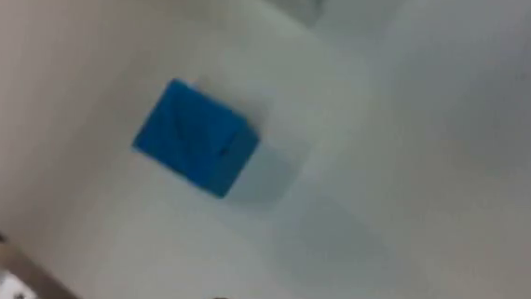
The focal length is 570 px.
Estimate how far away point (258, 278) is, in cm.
34.5
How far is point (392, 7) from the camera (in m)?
0.362
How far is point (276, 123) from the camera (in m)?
0.360
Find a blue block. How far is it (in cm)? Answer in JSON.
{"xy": [190, 132], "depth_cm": 31.7}
